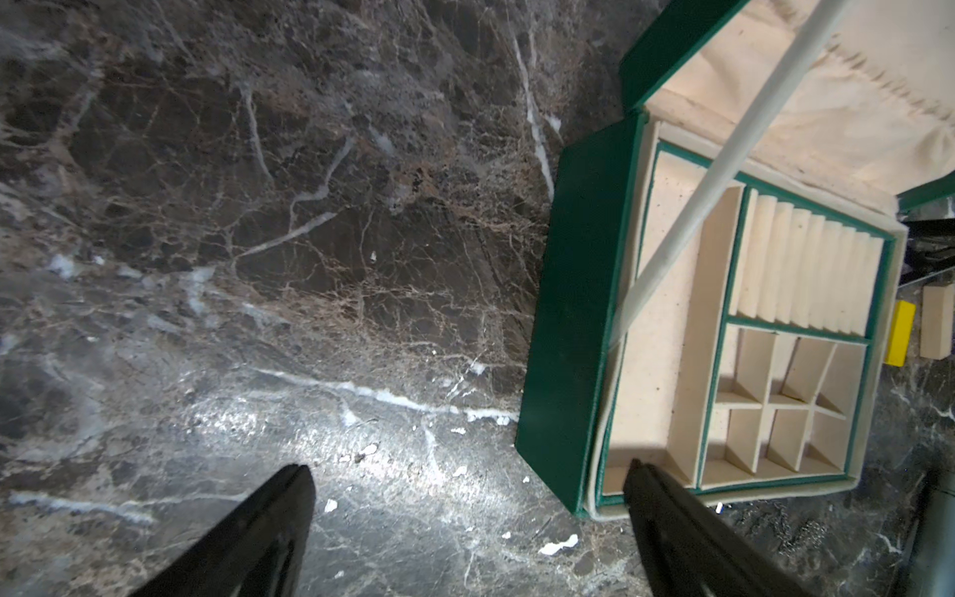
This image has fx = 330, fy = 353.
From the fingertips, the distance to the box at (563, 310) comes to 10.3 cm.
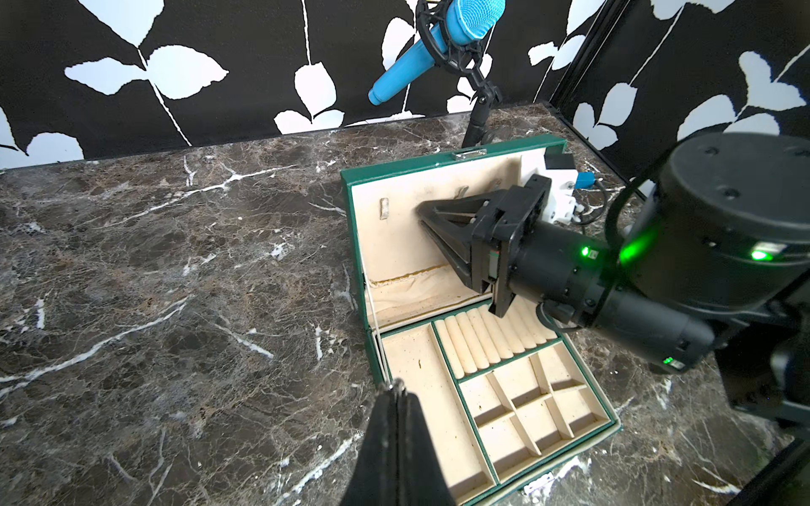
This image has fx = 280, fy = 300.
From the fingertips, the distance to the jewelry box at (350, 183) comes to 17.0 cm.
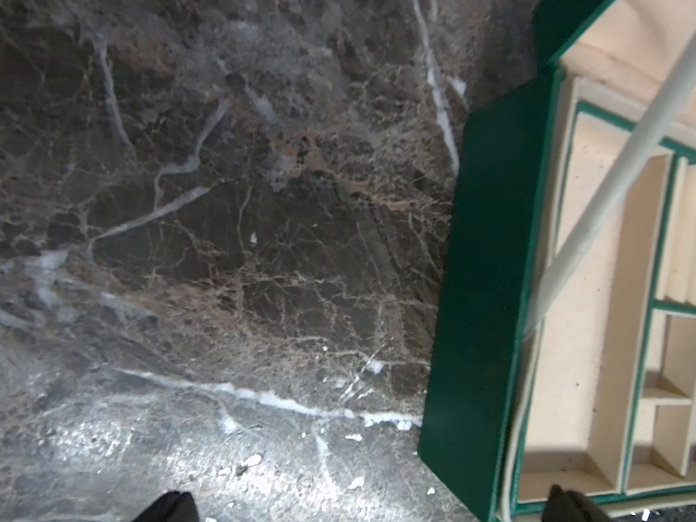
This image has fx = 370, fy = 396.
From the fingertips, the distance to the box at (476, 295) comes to 10.3 cm.
